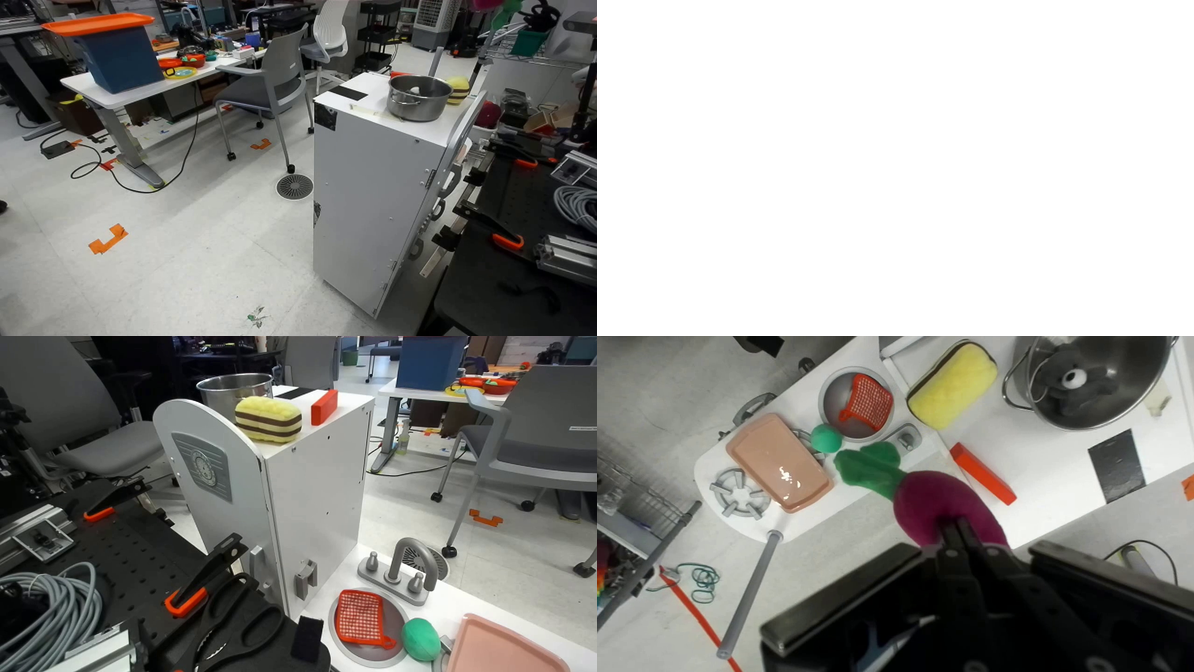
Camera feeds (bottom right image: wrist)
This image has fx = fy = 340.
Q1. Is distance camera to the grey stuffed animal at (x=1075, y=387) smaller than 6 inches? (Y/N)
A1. N

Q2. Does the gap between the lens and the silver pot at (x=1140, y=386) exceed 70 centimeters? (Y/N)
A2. N

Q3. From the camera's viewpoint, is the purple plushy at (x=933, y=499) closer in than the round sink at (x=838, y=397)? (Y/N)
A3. Y

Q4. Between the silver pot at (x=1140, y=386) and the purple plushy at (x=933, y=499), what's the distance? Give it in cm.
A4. Close to 26.6 centimeters.

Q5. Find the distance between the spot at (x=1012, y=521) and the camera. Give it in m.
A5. Roughly 0.439 meters from the viewpoint.

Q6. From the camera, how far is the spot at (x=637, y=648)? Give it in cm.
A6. Estimated at 179.5 centimeters.

